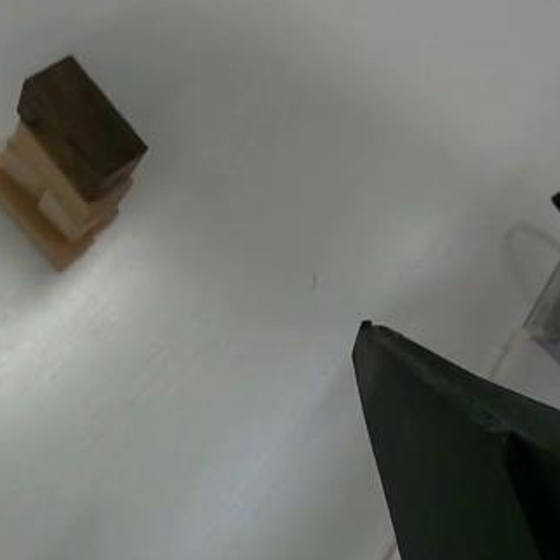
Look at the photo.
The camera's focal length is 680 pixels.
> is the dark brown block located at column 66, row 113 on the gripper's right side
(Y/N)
N
